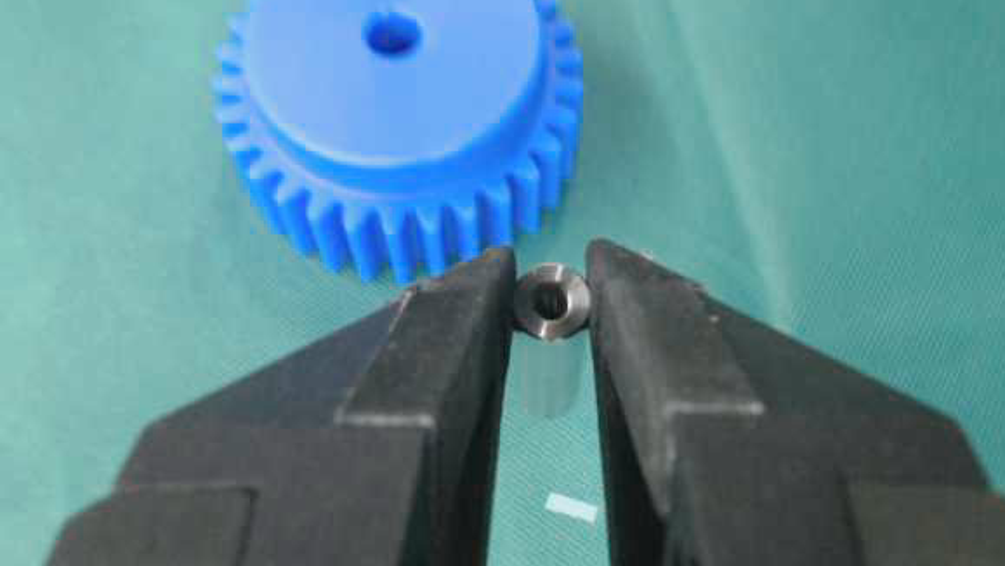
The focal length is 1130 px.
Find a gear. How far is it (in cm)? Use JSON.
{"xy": [400, 80], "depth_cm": 25.0}
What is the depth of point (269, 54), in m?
0.252
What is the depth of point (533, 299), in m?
0.160
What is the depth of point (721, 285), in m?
0.273
